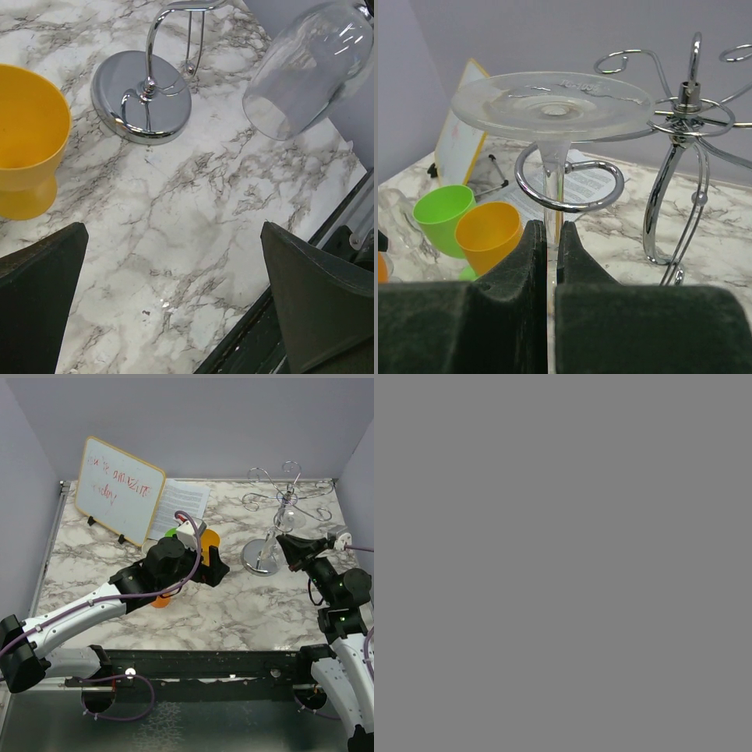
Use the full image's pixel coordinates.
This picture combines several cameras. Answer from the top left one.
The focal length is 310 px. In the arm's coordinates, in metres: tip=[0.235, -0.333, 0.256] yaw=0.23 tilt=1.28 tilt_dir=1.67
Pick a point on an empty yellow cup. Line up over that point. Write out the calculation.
Empty yellow cup: pixel (2, 132)
Going straight down, the gripper lands at: (96, 276)
Offset right in the image ≈ -0.109 m
Offset up in the image ≈ 0.112 m
Image right, in the arm's axes = (cos(yaw), sin(yaw)) = (cos(0.23), sin(0.23)) = (0.974, 0.228)
Image up, in the arm's axes = (-sin(yaw), cos(yaw)) = (-0.228, 0.974)
Move = offset right · image right + offset up · image up = -0.109 · (0.974, 0.228) + 0.112 · (-0.228, 0.974) = (-0.132, 0.084) m
Goal = tip + move = (0.235, -0.333) + (-0.132, 0.084) = (0.103, -0.249) m
Length of the move = √((-0.132)² + 0.084²) = 0.156 m
Lined up before the move (within 0.02 m)? 0.156 ≥ 0.02, so no
